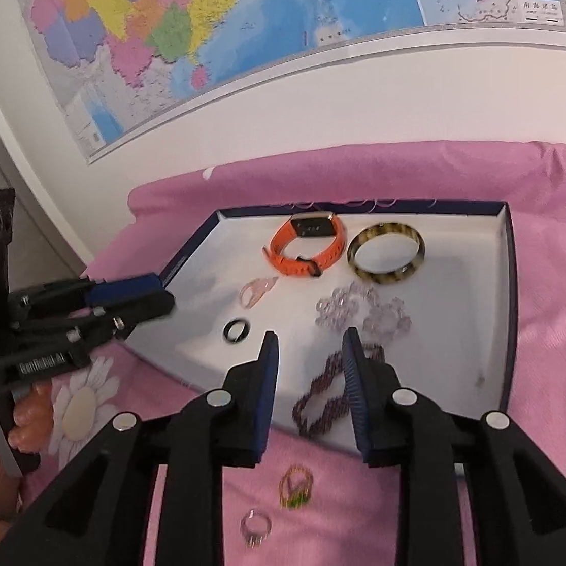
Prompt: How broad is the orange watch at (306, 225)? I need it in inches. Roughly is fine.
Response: 3

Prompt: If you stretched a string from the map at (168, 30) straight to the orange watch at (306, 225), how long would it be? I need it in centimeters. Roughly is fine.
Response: 32

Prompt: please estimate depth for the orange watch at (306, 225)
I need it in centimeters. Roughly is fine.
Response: 28

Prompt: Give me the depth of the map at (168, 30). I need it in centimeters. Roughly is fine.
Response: 29

